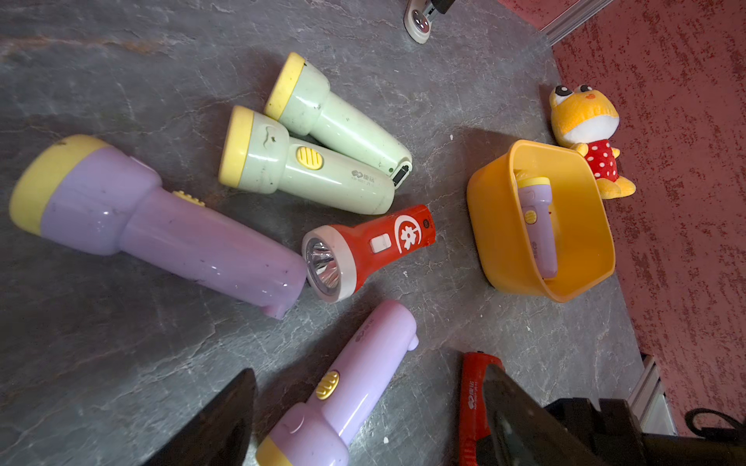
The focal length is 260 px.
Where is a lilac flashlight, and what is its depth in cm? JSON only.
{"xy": [89, 198], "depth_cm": 10.6}
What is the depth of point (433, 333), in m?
0.25
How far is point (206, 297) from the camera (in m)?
0.16
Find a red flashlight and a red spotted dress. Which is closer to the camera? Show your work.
Red flashlight: at (345, 253), depth ≈ 15.8 cm
Red spotted dress: at (599, 157), depth ≈ 45.6 cm
Comparison: 15.8 < 45.6
Closer to the camera: red flashlight
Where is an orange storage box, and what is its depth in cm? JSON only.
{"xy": [586, 259], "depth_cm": 38.6}
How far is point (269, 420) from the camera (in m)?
0.16
